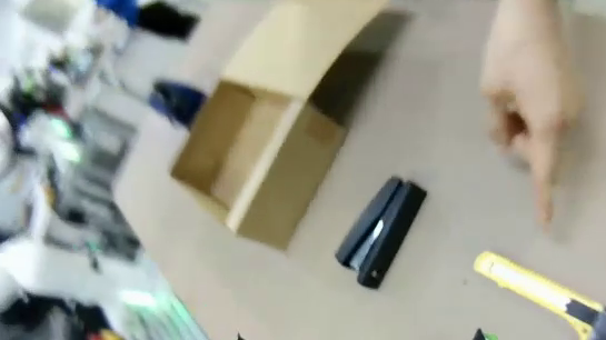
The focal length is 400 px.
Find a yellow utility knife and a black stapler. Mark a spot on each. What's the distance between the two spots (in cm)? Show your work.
Yellow utility knife: at (592, 318), depth ≈ 29.6 cm
Black stapler: at (369, 248), depth ≈ 42.1 cm
Difference in the image plane ≈ 19.3 cm
Depth difference = 42.1 - 29.6 = 12.5 cm
Straight-line distance = sqrt(difference in the image plane^2 + depth difference^2) = sqrt(19.3^2 + 12.5^2) = 23.0 cm
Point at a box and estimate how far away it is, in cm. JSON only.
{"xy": [256, 112], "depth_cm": 65.9}
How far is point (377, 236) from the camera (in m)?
0.415
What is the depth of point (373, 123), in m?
0.501
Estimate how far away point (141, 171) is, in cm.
89.2
